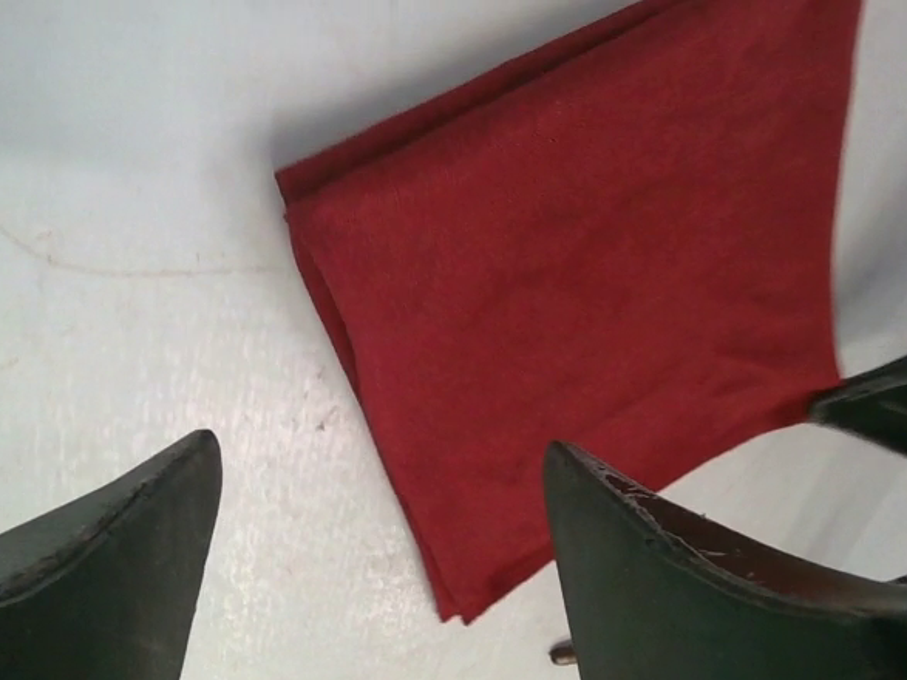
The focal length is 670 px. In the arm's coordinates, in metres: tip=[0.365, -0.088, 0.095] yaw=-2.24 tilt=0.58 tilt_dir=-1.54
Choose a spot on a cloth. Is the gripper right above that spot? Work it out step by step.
Cloth: pixel (563, 235)
Going straight down, the gripper lands at: (262, 311)
Gap right in the picture ≈ 0.115 m
Gap up in the picture ≈ 0.011 m
Picture right, in the arm's axes = (cos(yaw), sin(yaw)) = (cos(-2.24), sin(-2.24)) = (-0.620, -0.784)
Picture up, in the arm's axes = (-sin(yaw), cos(yaw)) = (0.784, -0.620)
Move = gap right × picture right + gap up × picture up = 0.115 × (-0.620, -0.784) + 0.011 × (0.784, -0.620) = (-0.063, -0.097) m
New position = tip + move = (0.365, -0.088) + (-0.063, -0.097) = (0.302, -0.185) m
Distance to move = √((-0.063)² + (-0.097)²) = 0.116 m
Lined up (within 0.02 m)? 0.116 ≥ 0.02, so no
